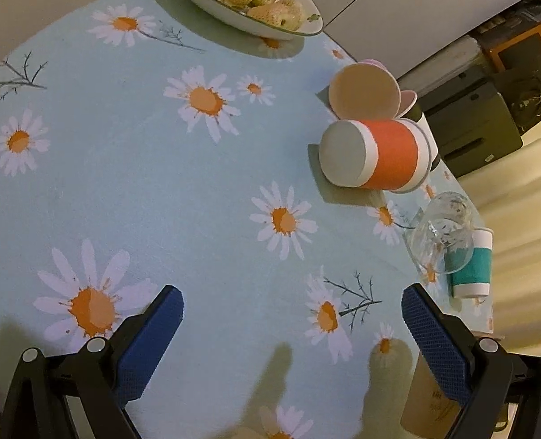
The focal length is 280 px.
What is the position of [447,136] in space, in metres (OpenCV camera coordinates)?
(0.784, -0.369, 1.005)

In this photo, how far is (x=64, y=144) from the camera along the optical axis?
0.396ft

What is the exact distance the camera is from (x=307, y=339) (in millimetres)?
172

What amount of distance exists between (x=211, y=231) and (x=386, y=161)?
0.470 feet

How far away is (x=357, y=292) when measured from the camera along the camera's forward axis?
0.212 meters

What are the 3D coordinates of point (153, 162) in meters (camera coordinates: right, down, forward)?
(-0.070, -0.033, 0.151)

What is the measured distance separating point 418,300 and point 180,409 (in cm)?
12.8

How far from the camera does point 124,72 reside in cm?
15.4

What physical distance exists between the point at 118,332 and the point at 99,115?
12.9 centimetres

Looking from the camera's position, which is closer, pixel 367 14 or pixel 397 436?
pixel 397 436

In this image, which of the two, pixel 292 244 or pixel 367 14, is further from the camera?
pixel 367 14

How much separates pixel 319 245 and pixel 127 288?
13.7 centimetres

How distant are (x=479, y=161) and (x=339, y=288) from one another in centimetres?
128.5

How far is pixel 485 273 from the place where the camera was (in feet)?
0.924

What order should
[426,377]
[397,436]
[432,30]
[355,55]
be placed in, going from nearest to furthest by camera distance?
[426,377] → [397,436] → [432,30] → [355,55]

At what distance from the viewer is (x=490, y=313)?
1.376ft

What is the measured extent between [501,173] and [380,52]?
2.991ft

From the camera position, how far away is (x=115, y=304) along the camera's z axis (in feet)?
0.384

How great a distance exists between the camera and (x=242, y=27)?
8.52 inches

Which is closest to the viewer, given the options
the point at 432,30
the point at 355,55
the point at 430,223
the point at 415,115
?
the point at 415,115

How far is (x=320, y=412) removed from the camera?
0.156 metres

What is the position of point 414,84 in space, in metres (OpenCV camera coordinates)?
(0.772, -0.743, 1.229)

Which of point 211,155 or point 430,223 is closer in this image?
point 211,155
